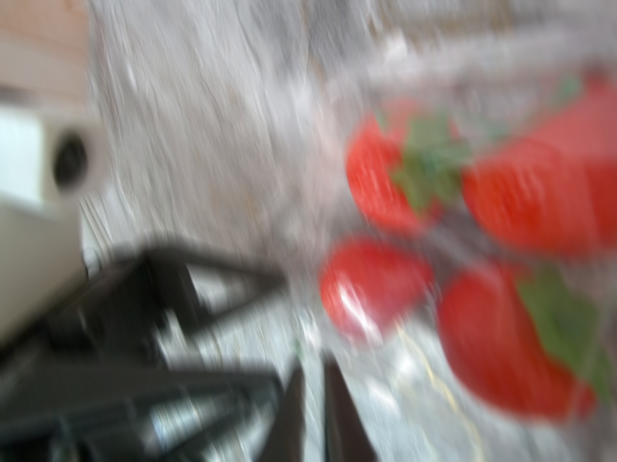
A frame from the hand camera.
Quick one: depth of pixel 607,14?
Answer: The camera is 2.7 inches from pixel 607,14.
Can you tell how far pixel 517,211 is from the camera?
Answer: Estimated at 2.6 inches.
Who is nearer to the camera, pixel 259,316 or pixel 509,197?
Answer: Looks like pixel 509,197.
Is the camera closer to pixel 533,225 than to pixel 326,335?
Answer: yes
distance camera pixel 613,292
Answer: 2.9 inches or so.
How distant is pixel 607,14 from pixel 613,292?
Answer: Close to 2.9 inches.
